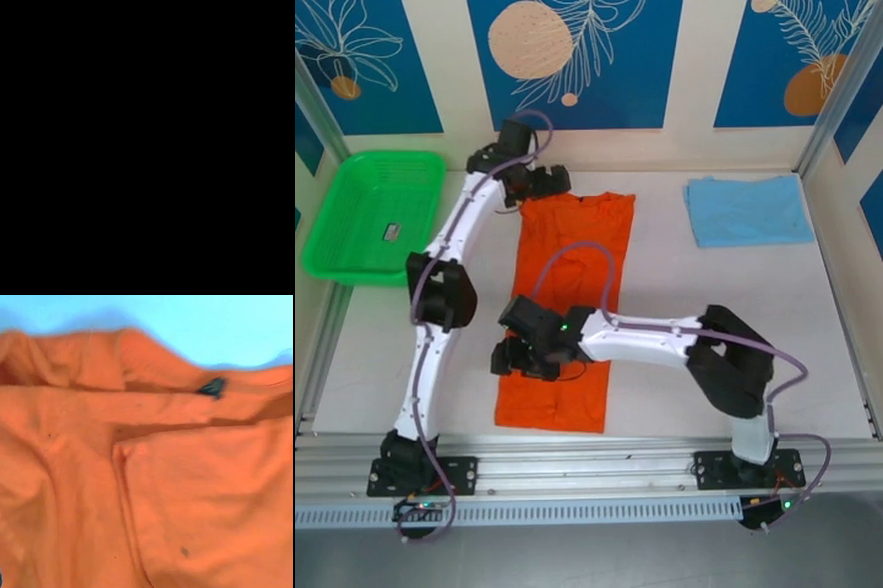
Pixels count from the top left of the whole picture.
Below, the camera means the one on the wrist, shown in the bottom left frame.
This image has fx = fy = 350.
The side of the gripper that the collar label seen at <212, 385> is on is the right.
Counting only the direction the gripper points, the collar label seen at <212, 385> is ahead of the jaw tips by 0.161 meters.
